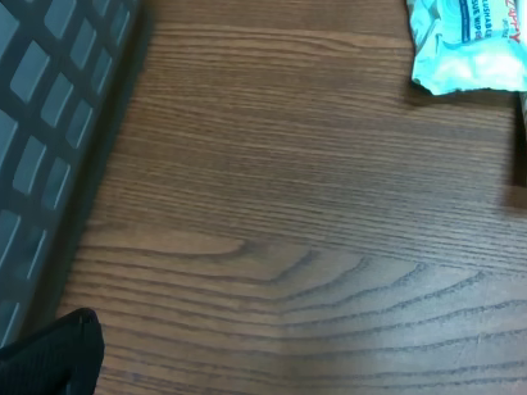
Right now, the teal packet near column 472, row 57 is 20.8 centimeters from the gripper tips.
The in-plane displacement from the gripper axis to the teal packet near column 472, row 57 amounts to 9.4 centimeters to the right and 3.3 centimeters up.
